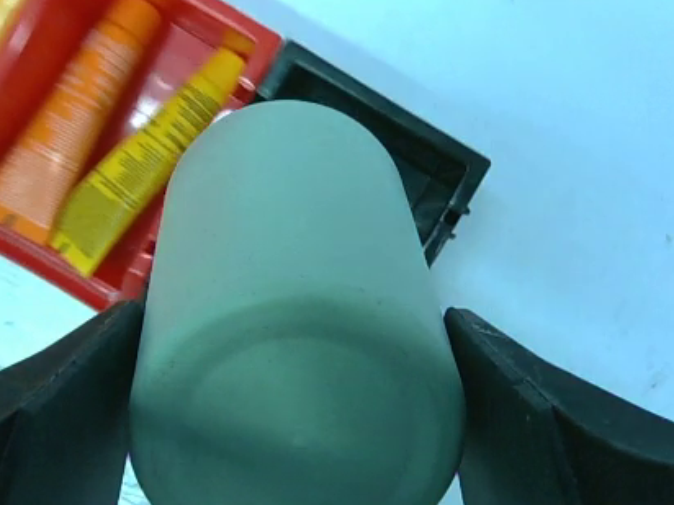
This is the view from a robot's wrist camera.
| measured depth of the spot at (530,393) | 0.09 metres |
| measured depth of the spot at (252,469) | 0.11 metres |
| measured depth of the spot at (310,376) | 0.11 metres |
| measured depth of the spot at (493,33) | 0.40 metres |
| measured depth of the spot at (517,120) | 0.40 metres |
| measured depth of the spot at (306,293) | 0.11 metres |
